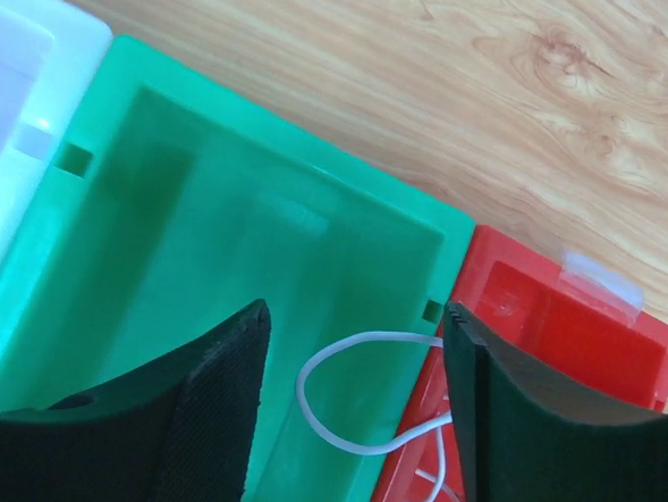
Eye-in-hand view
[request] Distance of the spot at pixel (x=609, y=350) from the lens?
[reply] It's 0.219 m away.
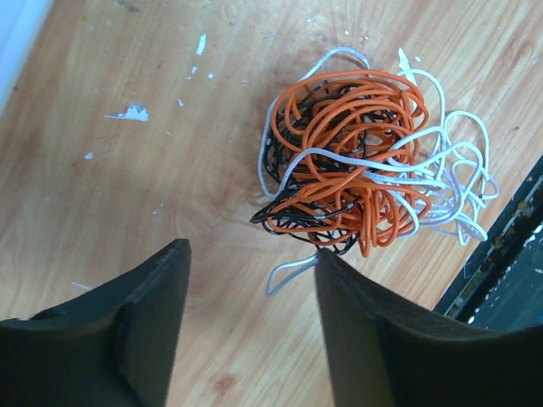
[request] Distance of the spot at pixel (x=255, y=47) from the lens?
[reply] It's 0.165 m away.
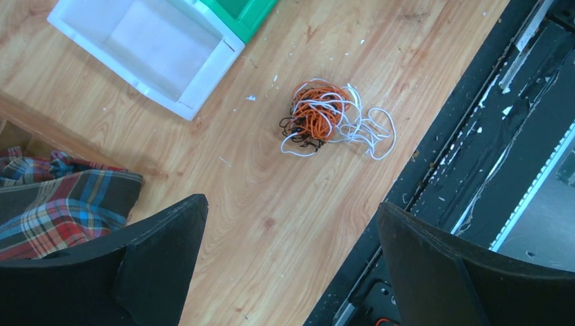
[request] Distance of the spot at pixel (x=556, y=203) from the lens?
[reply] It's 0.387 m away.
